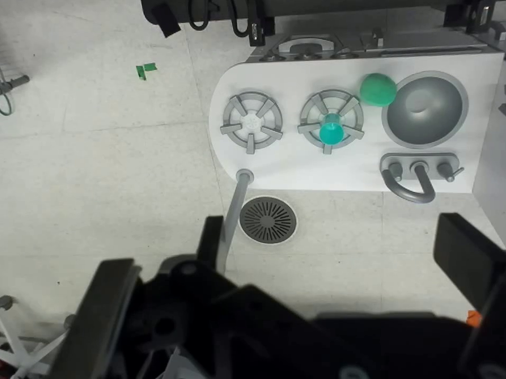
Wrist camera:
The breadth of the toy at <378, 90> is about 7.2 cm.
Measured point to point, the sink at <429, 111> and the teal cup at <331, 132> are 20.5 cm apart.
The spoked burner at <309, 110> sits 83.8 cm from the camera.
